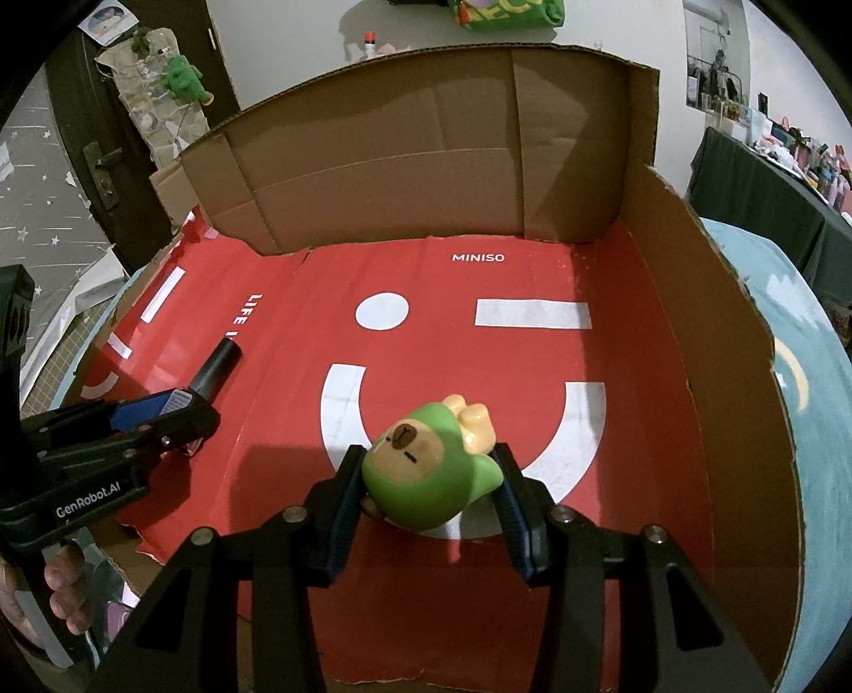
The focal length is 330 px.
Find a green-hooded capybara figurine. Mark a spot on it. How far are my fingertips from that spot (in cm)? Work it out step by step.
Where the fingertips would meet: pixel (429, 460), depth ≈ 12.9 cm
Green-hooded capybara figurine: pixel (430, 465), depth ≈ 9.0 cm
Ahead = object depth - fingertip depth = 9.0 - 12.9 = -3.9 cm
Right of the fingertips ≈ 0.0 cm
Down from the fingertips ≈ -0.9 cm
Distance = √(ahead² + right² + down²) = √((-3.9)² + 0.0² + (-0.9)²) = 4.0 cm
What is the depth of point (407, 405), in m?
0.151
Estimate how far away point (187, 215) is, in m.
0.213
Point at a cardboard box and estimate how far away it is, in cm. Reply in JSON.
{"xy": [533, 143], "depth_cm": 15.3}
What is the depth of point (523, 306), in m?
0.178
